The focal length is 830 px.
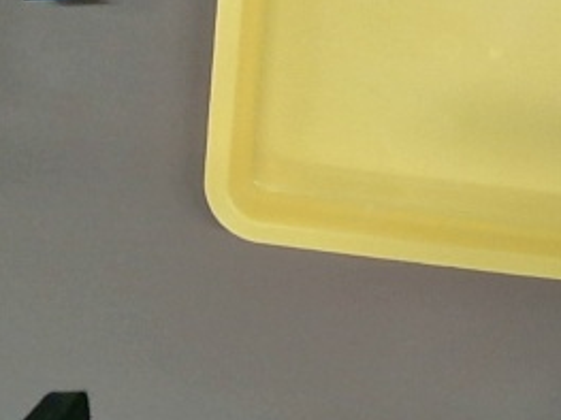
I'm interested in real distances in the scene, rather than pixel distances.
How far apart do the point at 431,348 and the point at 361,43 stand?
0.215 meters

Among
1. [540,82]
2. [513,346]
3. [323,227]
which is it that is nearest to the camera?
[540,82]

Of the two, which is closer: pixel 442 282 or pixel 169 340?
pixel 442 282

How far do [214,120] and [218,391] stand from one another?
206mm

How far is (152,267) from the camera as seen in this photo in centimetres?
57.5

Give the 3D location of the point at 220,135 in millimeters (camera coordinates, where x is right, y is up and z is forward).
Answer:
(-35, 46, 504)

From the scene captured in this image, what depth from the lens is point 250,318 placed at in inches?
22.76

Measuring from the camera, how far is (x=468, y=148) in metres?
0.512

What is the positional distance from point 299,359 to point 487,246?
15.6 cm

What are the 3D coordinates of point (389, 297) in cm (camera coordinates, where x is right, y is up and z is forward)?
(7.4, -5.8, 55.8)

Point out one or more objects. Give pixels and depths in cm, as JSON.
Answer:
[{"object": "yellow tray", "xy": [267, 30], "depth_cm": 50.2}]

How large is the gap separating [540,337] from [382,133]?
0.588ft

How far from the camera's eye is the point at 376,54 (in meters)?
0.498

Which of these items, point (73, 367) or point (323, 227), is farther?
point (73, 367)

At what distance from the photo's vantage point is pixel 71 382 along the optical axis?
2.025 feet

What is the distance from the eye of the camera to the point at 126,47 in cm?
52.0

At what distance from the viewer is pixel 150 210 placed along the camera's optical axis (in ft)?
1.835

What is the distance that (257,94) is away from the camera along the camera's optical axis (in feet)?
1.698
